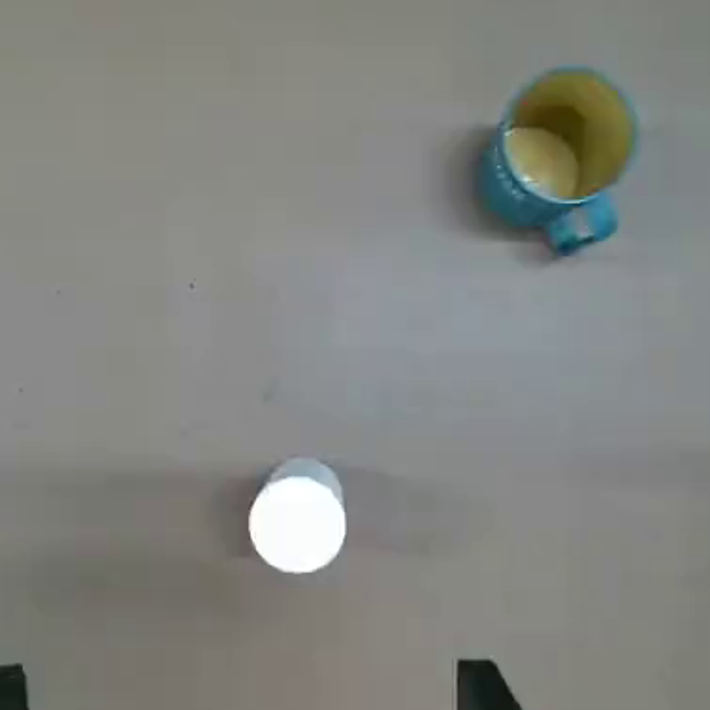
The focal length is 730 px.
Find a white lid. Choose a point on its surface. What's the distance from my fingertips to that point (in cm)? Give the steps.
Where the fingertips would meet: at (248, 665), depth ≈ 15.6 cm
White lid: at (313, 539), depth ≈ 43.0 cm
Ahead = object depth − fingertip depth = 43.0 − 15.6 = 27.4 cm
Right of the fingertips ≈ 2.3 cm
Down from the fingertips ≈ 2.2 cm
Straight-line distance = √(ahead² + right² + down²) = √(27.4² + 2.3² + 2.2²) = 27.6 cm
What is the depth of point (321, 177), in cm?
55.2
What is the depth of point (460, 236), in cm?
54.9
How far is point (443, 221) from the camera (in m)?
0.55
